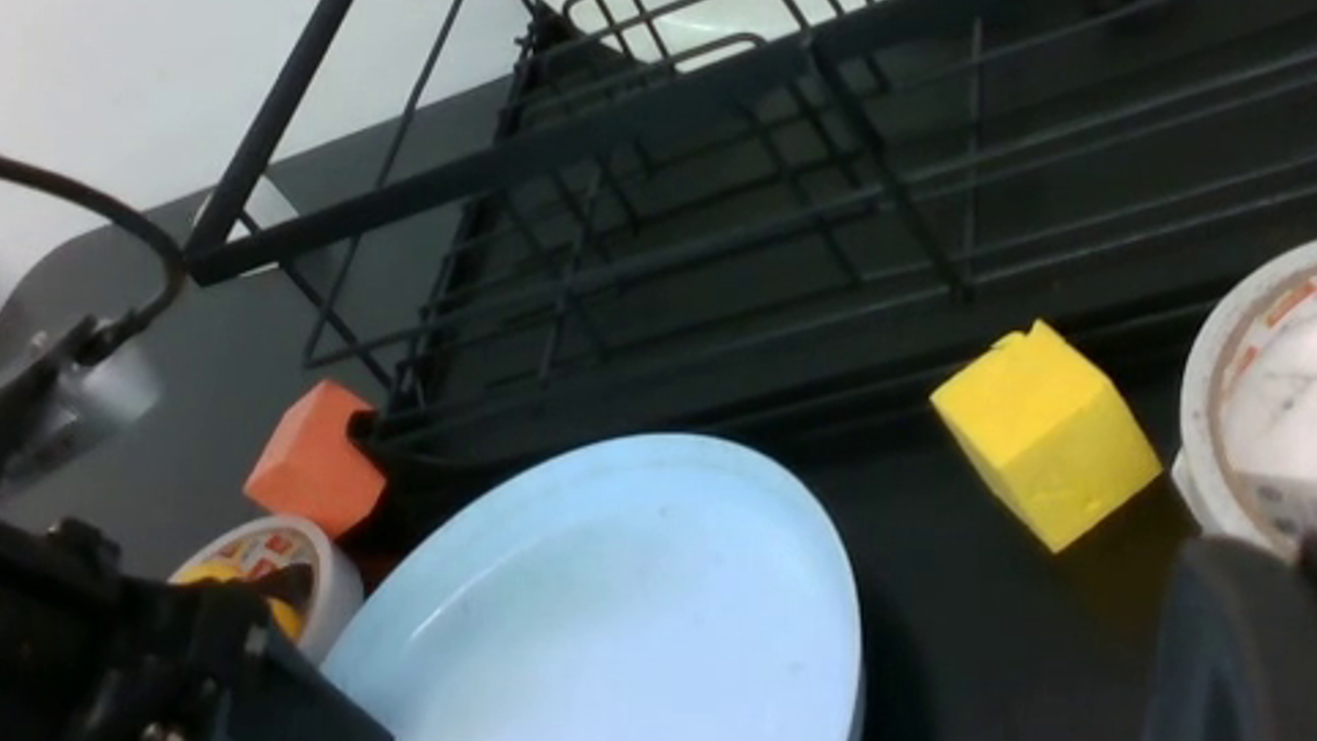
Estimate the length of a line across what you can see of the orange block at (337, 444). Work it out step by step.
Physical size ≈ 4.5 cm
Edges: (299, 515), (362, 401)
Size in the image = sqrt((362 - 299)^2 + (515 - 401)^2) = 130 px
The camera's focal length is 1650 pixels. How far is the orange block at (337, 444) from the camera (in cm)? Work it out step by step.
Distance from the camera = focal length * physical size / size in the image = 1650 * 4.5 / 130 = 57.1 cm
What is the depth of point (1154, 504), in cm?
42.5
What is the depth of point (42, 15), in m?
0.868
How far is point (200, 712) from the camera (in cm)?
43.7
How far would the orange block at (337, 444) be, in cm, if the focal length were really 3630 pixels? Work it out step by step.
Distance from the camera = focal length * physical size / size in the image = 3630 * 4.5 / 130 = 125.7 cm
